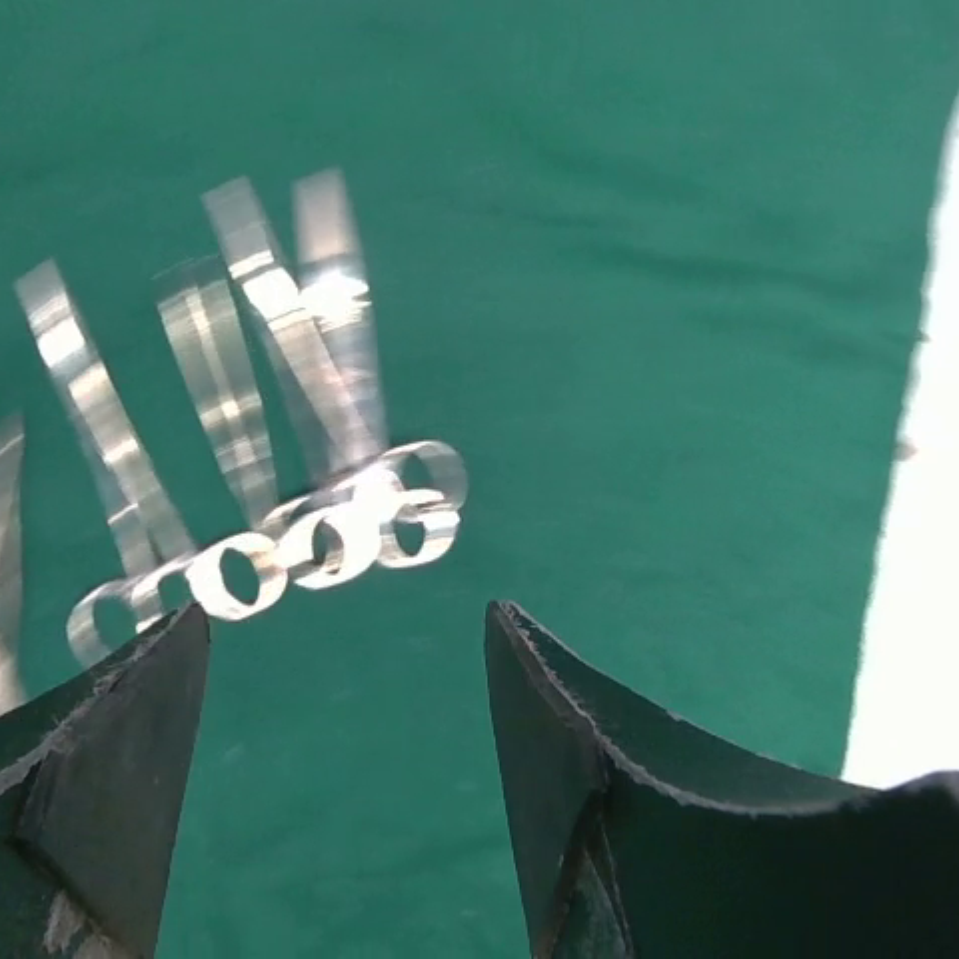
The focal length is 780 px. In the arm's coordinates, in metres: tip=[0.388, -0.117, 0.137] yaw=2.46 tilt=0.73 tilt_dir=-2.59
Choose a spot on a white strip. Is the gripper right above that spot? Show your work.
White strip: pixel (934, 708)
Where the gripper would land: (261, 504)
Error right in the image ≈ 0.337 m
Error up in the image ≈ -0.123 m
Image right, in the arm's axes = (cos(yaw), sin(yaw)) = (cos(2.46), sin(2.46)) = (-0.777, 0.630)
Image up, in the arm's axes = (-sin(yaw), cos(yaw)) = (-0.630, -0.777)
Move = error right · image right + error up · image up = 0.337 · (-0.777, 0.630) + (-0.123) · (-0.630, -0.777) = (-0.184, 0.308) m
Target = tip + move = (0.388, -0.117) + (-0.184, 0.308) = (0.204, 0.191) m
Length of the move = √((-0.184)² + 0.308²) = 0.359 m
Lined up (within 0.02 m)? 0.359 ≥ 0.02, so no
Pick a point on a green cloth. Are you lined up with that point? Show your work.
Green cloth: pixel (642, 218)
Where the gripper would land: (261, 504)
Error right in the image ≈ 0.143 m
Error up in the image ≈ 0.100 m
Image right, in the arm's axes = (cos(yaw), sin(yaw)) = (cos(2.46), sin(2.46)) = (-0.777, 0.630)
Image up, in the arm's axes = (-sin(yaw), cos(yaw)) = (-0.630, -0.777)
Move = error right · image right + error up · image up = 0.143 · (-0.777, 0.630) + 0.100 · (-0.630, -0.777) = (-0.174, 0.012) m
Target = tip + move = (0.388, -0.117) + (-0.174, 0.012) = (0.214, -0.105) m
Length of the move = √((-0.174)² + 0.012²) = 0.174 m
Lined up (within 0.02 m)? 0.174 ≥ 0.02, so no
